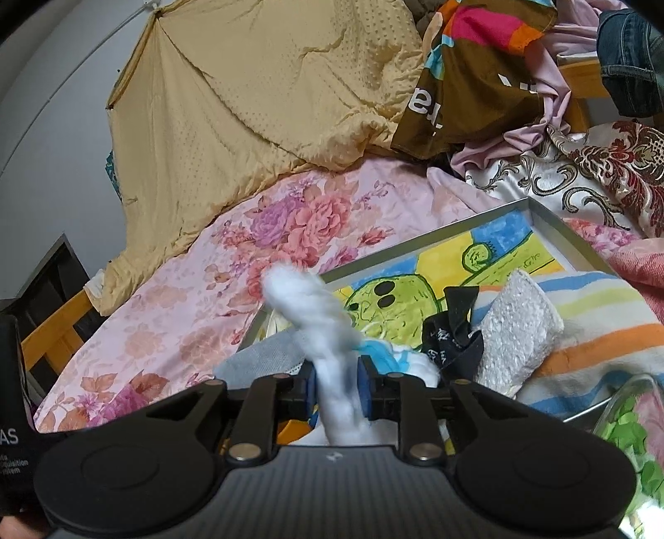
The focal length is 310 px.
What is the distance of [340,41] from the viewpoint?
72.2 cm

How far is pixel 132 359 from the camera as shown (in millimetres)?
411

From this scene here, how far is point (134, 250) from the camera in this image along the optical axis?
85.4 centimetres

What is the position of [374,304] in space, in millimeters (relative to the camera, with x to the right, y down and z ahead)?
(42, 19, 337)

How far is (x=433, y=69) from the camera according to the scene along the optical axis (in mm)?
504

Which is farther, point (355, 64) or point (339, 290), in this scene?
point (355, 64)

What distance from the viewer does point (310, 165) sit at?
27.41 inches

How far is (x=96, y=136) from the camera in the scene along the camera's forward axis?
3.225 feet

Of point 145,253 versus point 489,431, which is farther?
point 145,253

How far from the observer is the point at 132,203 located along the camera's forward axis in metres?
0.962

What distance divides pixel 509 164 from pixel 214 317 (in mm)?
525

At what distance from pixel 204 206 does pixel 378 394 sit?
0.788m

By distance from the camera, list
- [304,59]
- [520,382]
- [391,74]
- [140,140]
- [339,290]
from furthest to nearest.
[140,140] > [304,59] > [391,74] > [339,290] > [520,382]

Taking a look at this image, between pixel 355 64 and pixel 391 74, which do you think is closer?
pixel 391 74

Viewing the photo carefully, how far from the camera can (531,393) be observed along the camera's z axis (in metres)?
0.123

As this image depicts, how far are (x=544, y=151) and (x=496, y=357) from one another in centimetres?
37.2

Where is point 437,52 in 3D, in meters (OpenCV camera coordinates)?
(0.213, -0.493, 0.478)

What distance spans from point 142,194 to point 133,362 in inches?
32.23

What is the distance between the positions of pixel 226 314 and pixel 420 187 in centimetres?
41.0

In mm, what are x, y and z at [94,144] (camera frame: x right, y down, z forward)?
(-1143, -681, 998)

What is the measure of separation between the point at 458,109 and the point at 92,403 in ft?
2.383

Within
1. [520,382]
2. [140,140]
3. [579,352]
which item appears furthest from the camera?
[140,140]

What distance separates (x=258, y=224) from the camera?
66.8cm
